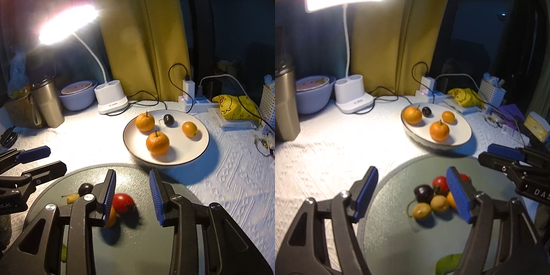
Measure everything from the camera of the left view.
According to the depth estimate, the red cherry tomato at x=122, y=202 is 0.155 meters from the camera.
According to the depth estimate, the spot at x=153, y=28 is 0.274 meters from the camera.
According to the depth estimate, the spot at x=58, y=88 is 0.434 meters from the camera.
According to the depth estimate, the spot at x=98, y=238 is 0.137 meters from the camera.
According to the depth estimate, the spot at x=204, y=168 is 0.212 meters from the camera.
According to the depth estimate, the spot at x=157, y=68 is 0.371 meters from the camera.
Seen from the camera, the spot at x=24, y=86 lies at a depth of 0.313 meters.
